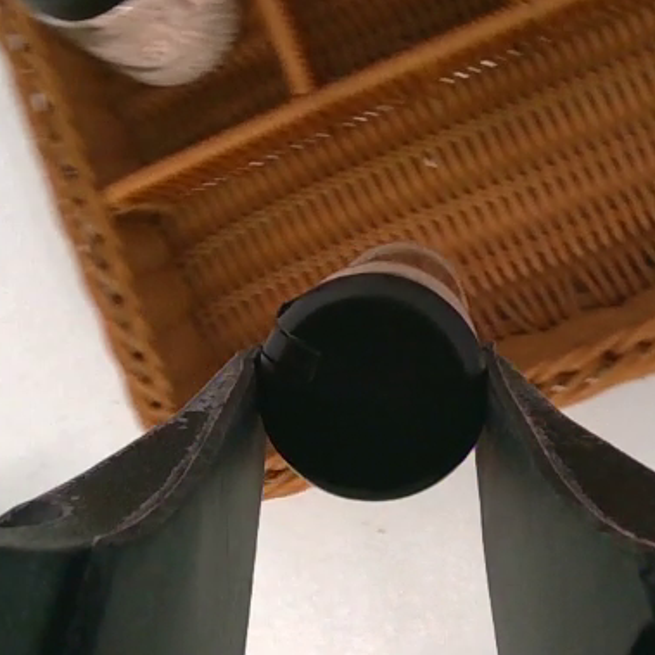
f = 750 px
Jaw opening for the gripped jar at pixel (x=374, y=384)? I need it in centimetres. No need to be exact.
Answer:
4
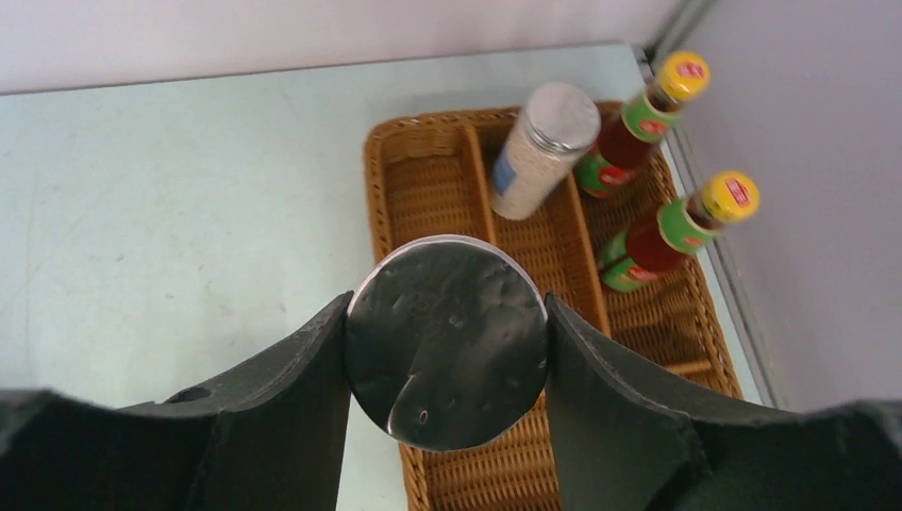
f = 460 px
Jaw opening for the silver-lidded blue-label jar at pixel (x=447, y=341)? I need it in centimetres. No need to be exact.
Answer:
5
